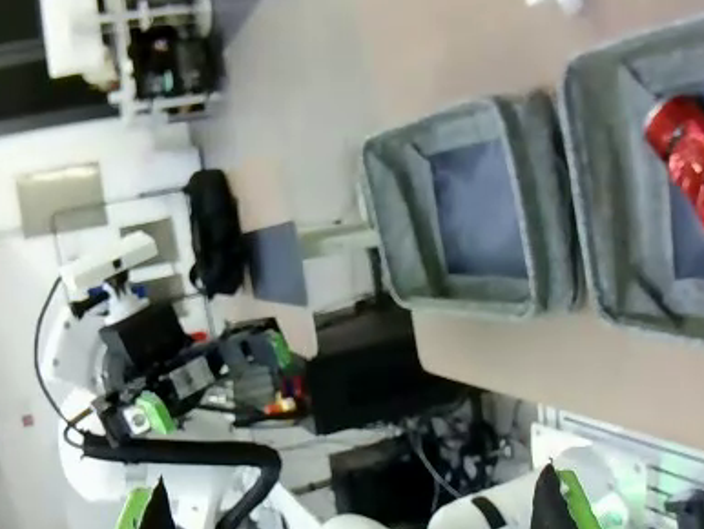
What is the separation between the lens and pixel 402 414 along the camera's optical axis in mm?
2032

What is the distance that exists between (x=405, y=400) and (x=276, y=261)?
1.900ft

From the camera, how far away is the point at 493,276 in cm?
78.1

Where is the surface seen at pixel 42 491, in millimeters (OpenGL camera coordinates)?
(-2836, -2068, -5458)

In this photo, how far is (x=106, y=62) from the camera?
5.153m

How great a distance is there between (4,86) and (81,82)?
724mm

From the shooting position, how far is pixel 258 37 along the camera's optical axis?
417.3cm

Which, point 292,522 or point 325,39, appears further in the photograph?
point 325,39

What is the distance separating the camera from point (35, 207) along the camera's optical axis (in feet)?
18.326

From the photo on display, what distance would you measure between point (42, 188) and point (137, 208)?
2.985 feet

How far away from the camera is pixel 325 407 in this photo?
186.6 cm

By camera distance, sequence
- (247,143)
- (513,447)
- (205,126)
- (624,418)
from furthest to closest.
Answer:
1. (205,126)
2. (247,143)
3. (513,447)
4. (624,418)

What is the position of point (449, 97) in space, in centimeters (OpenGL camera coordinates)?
(12.0, 20.4, -79.9)

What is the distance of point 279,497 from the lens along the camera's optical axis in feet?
7.363

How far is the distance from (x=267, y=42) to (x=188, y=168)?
2476 millimetres

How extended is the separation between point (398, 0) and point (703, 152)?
0.536 meters

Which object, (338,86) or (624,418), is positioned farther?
(338,86)

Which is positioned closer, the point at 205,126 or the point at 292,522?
the point at 292,522

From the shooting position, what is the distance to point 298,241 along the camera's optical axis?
1.842m

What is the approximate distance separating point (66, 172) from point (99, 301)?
579.7 cm

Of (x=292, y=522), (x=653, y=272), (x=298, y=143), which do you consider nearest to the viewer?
(x=653, y=272)

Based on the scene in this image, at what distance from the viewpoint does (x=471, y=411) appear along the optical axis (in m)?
2.514

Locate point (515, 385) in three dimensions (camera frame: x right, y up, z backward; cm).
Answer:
(19.7, -14.3, -78.1)
